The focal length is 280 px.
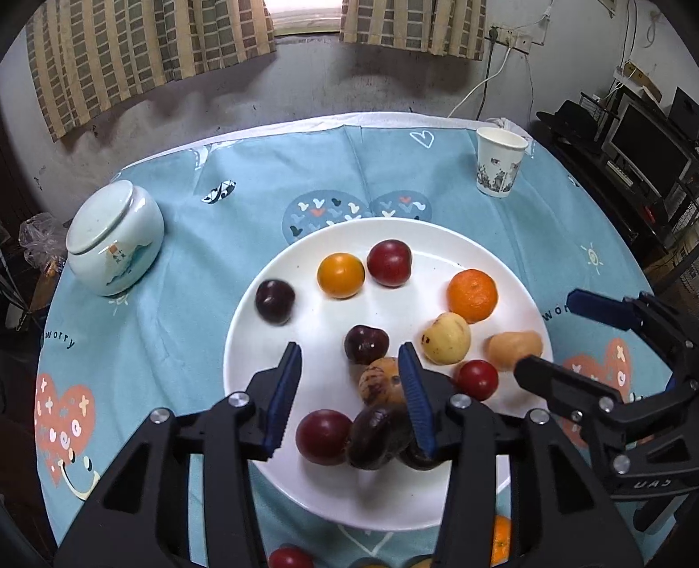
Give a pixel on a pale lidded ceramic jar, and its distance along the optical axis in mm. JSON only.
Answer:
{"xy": [115, 236], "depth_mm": 191}

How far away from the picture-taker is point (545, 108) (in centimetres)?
79.8

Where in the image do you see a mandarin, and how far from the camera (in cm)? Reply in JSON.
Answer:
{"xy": [472, 295], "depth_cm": 19.8}

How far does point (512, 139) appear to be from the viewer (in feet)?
0.888

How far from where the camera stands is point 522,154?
0.867ft

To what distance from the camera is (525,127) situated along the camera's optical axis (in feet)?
2.940

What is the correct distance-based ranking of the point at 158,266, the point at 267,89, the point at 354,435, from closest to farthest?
the point at 354,435
the point at 158,266
the point at 267,89

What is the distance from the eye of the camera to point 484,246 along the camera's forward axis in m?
0.271

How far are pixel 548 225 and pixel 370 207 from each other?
9.65 inches

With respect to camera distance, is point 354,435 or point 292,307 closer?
point 354,435

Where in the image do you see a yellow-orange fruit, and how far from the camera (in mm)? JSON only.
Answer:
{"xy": [341, 275], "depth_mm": 211}

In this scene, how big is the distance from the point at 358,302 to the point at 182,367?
0.532ft

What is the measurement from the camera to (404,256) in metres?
0.219

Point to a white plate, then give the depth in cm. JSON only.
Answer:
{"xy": [242, 335], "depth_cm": 18.9}

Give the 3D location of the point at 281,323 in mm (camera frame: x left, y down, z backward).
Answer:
(53, 31, -210)

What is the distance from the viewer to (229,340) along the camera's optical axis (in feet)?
0.590

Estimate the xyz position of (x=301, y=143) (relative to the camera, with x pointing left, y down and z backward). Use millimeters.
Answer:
(72, -210, -367)

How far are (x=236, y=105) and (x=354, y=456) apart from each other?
3.150 ft

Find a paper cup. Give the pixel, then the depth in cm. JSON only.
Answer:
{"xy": [500, 163], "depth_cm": 27.8}

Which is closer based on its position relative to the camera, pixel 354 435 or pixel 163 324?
pixel 354 435

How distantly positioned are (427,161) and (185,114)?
0.823 m

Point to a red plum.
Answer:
[291, 561]

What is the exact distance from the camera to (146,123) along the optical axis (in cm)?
62.2
